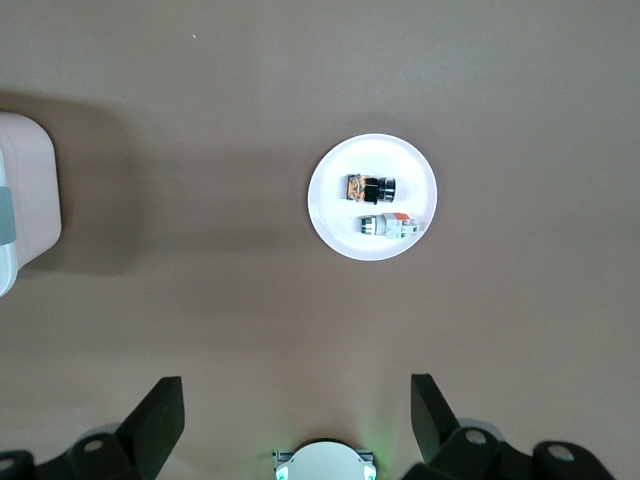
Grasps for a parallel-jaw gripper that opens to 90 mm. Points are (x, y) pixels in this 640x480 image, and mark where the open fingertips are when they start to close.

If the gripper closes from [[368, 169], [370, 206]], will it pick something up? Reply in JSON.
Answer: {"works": true}

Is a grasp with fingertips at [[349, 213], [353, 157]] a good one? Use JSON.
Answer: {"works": true}

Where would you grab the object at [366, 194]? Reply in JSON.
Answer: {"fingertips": [[367, 208], [372, 168]]}

